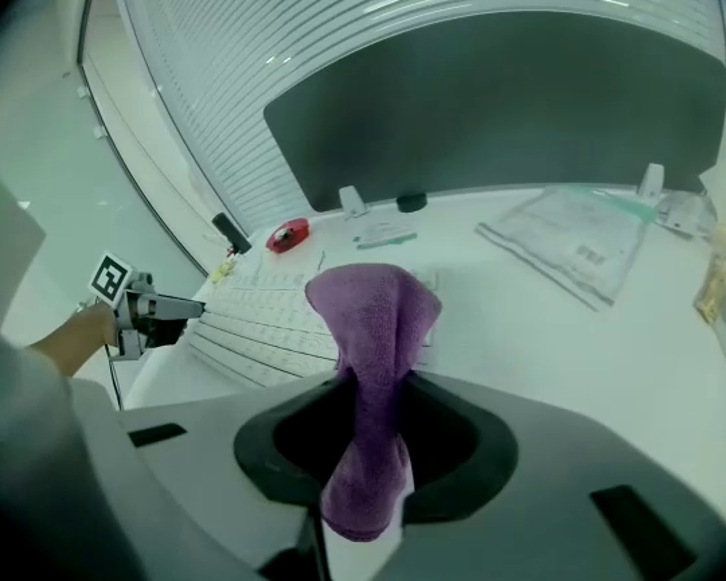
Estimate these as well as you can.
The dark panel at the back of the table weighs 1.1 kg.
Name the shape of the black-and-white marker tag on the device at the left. square
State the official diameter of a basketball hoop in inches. 18 inches
Compute the norm of the vector from the spot at (260, 322) to the surface at (496, 119). In cm, please. 39.1 cm
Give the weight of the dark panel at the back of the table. 1.1 kg
Can you tell how far the spot at (260, 322) is from the camera? In cm, please. 21.5 cm
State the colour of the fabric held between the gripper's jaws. The fabric held between the jaws is purple.
From where this photo was taken, how far away is the surface at (514, 386)? In cm, please. 11.6 cm
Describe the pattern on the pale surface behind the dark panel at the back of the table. thin parallel stripes
In this photo, does the cloth at (373, 314) lie less than 21 cm from the point the shot was taken from? Yes or no? Yes
